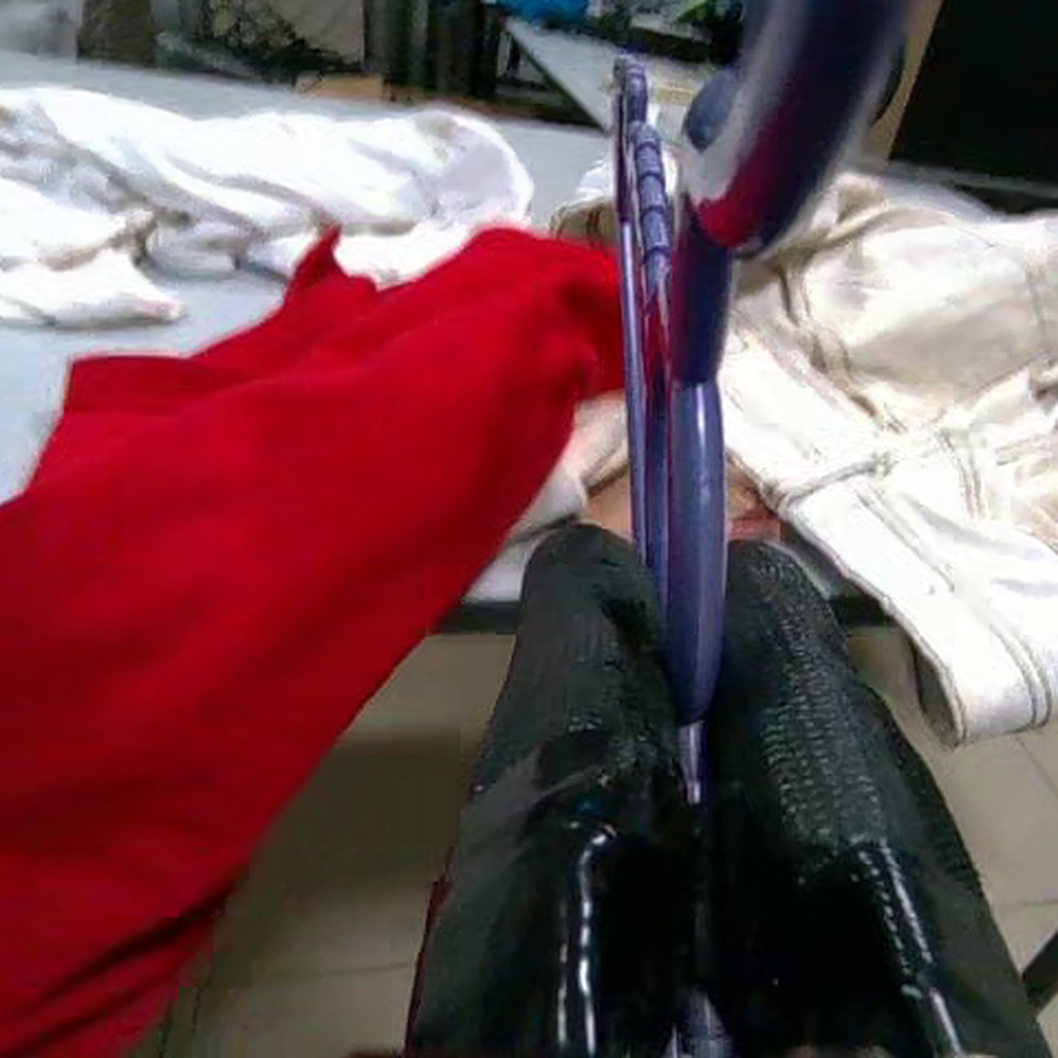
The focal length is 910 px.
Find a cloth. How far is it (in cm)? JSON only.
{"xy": [1030, 424], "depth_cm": 39.3}
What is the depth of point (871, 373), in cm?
42.6
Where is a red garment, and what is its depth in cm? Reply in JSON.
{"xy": [139, 649], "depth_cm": 23.5}
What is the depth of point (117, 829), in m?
0.247
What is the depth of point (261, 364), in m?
0.342
